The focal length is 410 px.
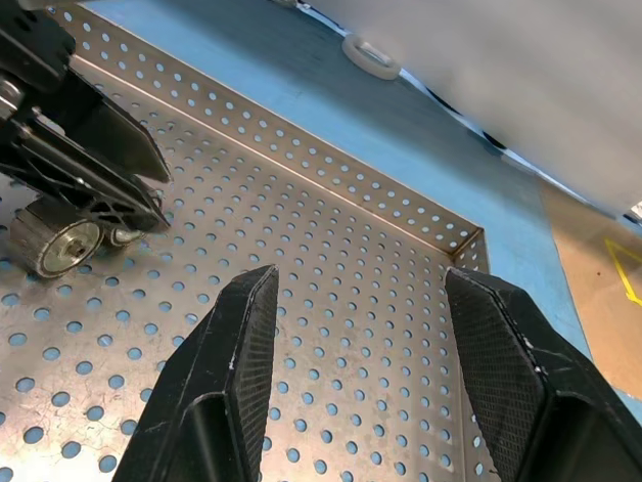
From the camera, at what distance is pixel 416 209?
0.347 m

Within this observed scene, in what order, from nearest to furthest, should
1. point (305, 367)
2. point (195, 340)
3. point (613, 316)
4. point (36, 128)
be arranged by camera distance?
point (195, 340) → point (36, 128) → point (305, 367) → point (613, 316)

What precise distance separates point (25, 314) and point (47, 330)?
0.038 ft

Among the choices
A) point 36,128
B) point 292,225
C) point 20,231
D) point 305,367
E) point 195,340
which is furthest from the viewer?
point 292,225

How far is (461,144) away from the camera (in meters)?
0.555

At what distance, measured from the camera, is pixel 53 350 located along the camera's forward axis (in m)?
0.162

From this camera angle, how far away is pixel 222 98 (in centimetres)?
31.0

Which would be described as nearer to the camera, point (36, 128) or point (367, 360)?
point (36, 128)

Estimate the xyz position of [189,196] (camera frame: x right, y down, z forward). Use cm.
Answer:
(-8.4, -2.8, 25.2)

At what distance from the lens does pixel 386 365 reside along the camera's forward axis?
0.784ft

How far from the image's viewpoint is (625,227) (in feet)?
2.141

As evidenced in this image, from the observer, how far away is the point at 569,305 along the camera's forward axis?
400 millimetres

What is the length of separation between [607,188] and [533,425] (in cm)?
70.2

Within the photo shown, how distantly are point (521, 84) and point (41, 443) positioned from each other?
2.098 feet

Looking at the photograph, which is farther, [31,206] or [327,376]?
[327,376]

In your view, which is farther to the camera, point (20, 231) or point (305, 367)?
point (305, 367)

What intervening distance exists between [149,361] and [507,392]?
0.155 meters

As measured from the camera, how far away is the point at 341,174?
1.099 ft

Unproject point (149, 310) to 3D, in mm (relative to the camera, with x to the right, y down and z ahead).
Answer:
(-83, 34, 191)

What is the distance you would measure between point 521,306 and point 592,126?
2.055 ft

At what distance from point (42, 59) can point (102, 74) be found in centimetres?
19.8

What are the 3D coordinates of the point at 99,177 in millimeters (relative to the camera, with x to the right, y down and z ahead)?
(-89, -25, 158)

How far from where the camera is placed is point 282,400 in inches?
7.66
